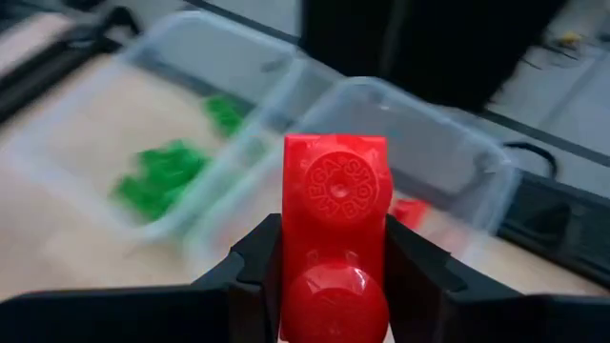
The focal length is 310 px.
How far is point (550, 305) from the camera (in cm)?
3.6
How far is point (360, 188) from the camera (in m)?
0.08
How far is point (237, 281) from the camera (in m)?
0.06
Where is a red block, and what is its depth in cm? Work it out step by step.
Position in the image: (337, 179)
Edges: (282, 239), (384, 239)
Span in the image = 384 - 282 = 102 px
Actual span ≈ 2.9 cm
Distance from the camera = focal length × actual span / span in the image = 310 × 2.9 / 102 = 8.8 cm
